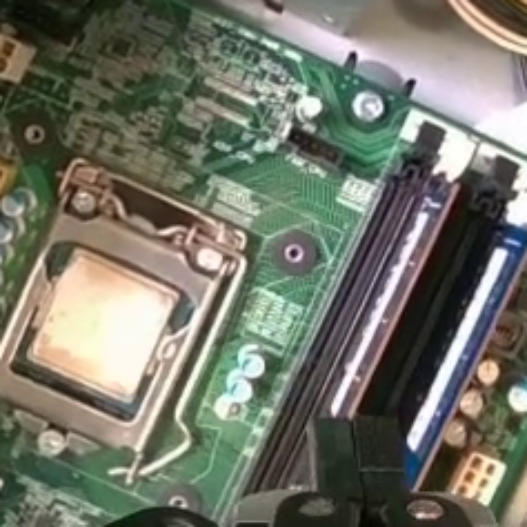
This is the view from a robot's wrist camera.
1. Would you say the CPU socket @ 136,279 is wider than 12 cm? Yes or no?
No.
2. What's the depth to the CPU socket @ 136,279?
228 mm.
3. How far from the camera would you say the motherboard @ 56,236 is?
228 mm.
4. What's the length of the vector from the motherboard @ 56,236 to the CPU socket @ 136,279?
23 mm.
